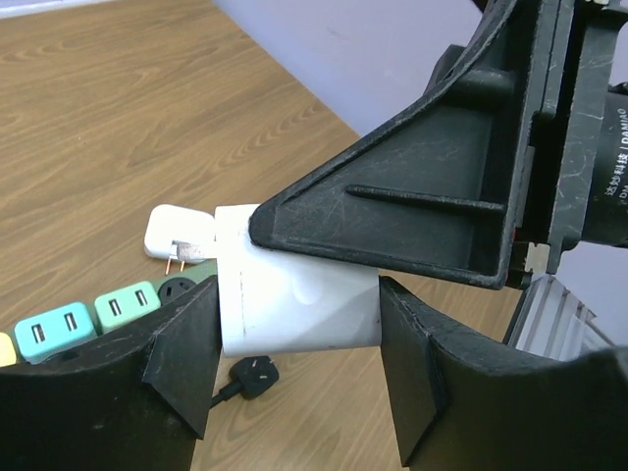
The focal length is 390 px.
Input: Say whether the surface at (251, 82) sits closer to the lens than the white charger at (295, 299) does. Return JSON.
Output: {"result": false}
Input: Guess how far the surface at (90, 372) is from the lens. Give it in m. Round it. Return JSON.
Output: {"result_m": 0.06}
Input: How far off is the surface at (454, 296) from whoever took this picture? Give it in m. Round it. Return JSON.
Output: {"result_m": 0.50}
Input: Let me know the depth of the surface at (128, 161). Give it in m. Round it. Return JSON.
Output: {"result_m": 0.41}
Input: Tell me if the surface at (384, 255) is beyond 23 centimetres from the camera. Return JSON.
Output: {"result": false}
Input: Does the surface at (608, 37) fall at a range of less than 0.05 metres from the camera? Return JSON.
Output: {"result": false}
